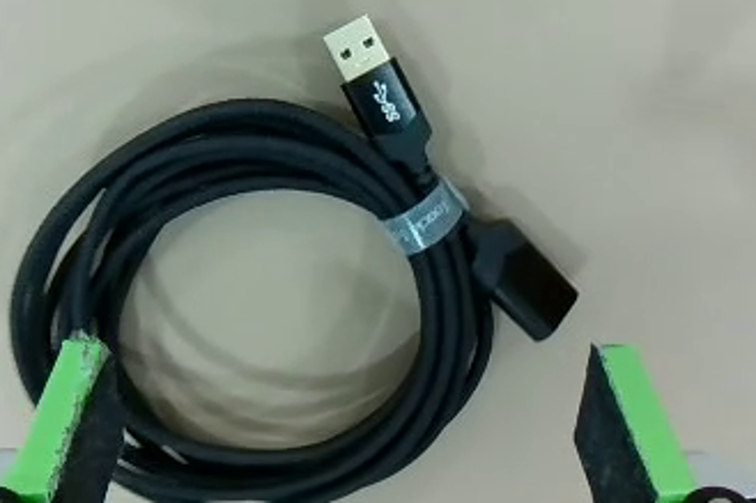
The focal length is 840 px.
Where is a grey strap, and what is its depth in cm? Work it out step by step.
Pixel: (440, 212)
Opposite edges: (396, 243), (460, 194)
Span in the image = √((460 - 396)² + (243 - 194)²) = 81 px
Real span ≈ 1.9 cm
Distance = focal length × real span / span in the image = 840 × 1.9 / 81 = 19.7 cm
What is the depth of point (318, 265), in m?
0.22
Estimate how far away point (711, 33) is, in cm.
19.8
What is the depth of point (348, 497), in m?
0.25
